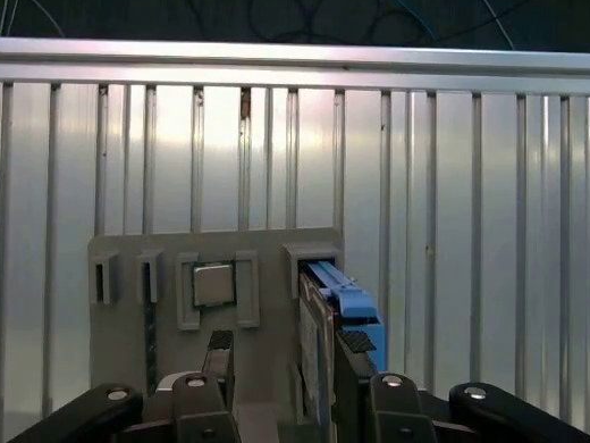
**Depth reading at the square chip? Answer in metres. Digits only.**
0.357

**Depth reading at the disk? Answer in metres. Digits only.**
0.224

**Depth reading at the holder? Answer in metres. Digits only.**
0.366

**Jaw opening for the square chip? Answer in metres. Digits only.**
0.032

